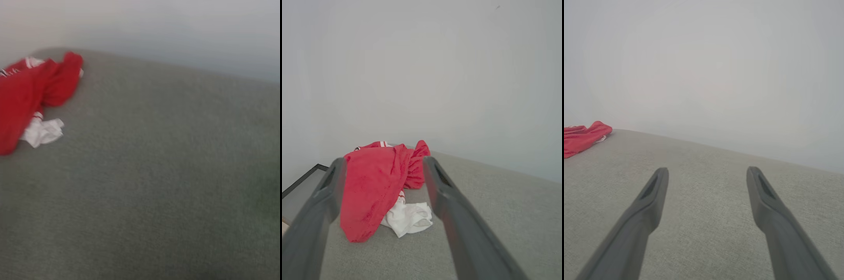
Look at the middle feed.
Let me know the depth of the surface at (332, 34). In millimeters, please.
569
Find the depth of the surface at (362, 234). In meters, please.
0.256
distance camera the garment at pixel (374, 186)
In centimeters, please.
28.4
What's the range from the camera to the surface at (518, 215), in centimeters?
35.6
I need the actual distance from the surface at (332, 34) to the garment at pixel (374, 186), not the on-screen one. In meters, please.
0.552
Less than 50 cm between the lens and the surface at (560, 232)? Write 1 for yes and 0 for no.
1
